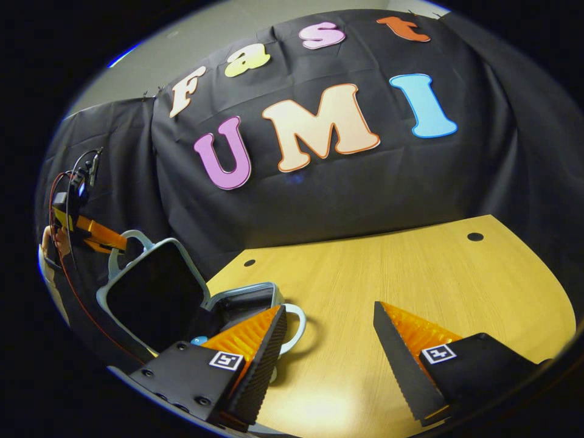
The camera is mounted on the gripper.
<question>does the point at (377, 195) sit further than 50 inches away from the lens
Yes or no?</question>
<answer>No.</answer>
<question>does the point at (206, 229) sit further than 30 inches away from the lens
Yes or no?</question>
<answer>Yes.</answer>
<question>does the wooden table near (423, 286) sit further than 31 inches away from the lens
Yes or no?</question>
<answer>No.</answer>
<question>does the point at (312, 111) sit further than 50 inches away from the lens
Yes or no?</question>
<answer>No.</answer>
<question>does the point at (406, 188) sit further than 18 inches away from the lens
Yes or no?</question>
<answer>Yes.</answer>
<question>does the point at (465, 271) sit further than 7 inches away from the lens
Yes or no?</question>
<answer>Yes.</answer>
